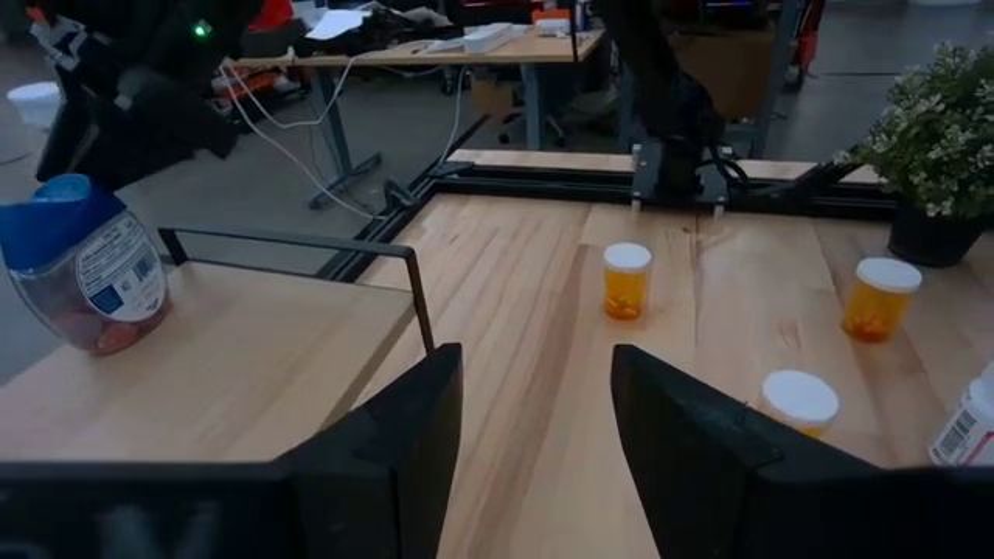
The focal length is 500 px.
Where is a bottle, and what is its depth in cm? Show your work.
Pixel: (81, 256)
Edge pixels: (42, 188), (127, 345)
Span in the image = √((127 − 42)² + (345 − 188)²) = 179 px
Actual span ≈ 9.2 cm
Depth = focal length × actual span ÷ span in the image = 500 × 9.2 ÷ 179 = 25.7 cm
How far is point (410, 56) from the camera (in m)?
2.315
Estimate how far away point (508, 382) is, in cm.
45.3
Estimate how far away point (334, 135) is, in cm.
293.4
